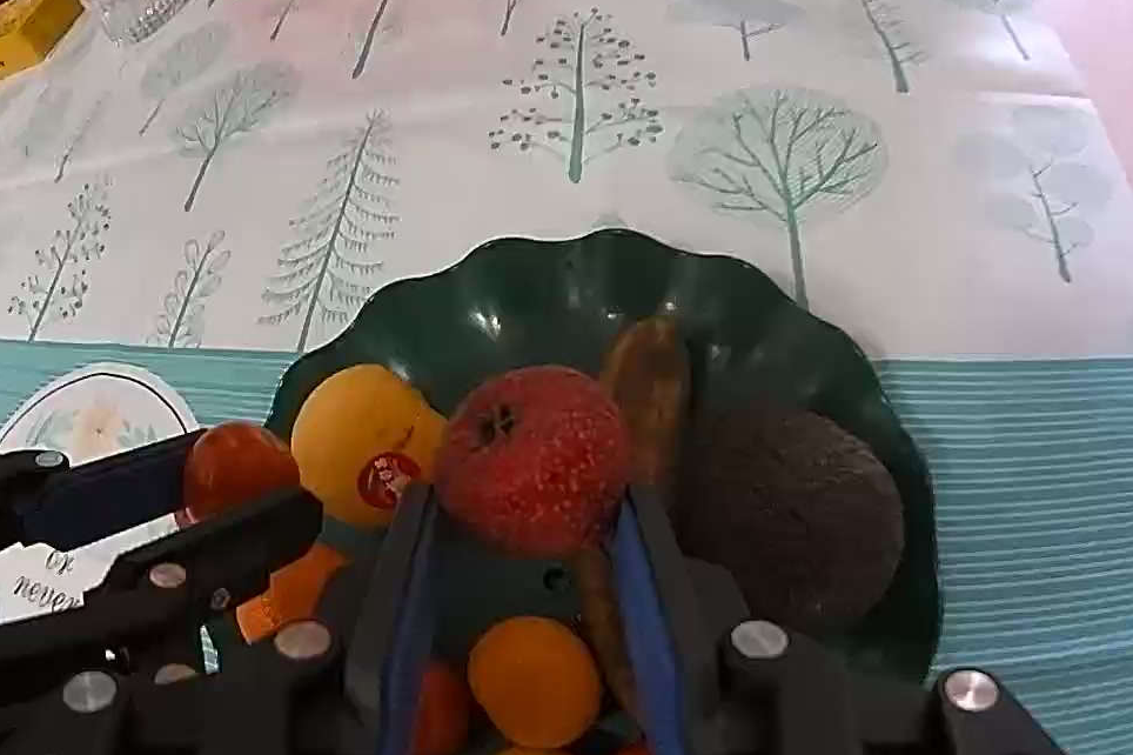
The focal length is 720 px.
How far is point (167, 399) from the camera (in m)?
0.312
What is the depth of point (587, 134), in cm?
33.2
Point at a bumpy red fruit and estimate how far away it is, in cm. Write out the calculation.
Location: (534, 460)
Edge pixels: (497, 549), (573, 370)
Apparent size = sqrt((573 - 497)^2 + (549 - 370)^2) = 194 px
Physical size ≈ 3.2 cm
Depth = focal length * physical size / apparent size = 720 * 3.2 / 194 = 11.9 cm
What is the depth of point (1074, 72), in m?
0.285
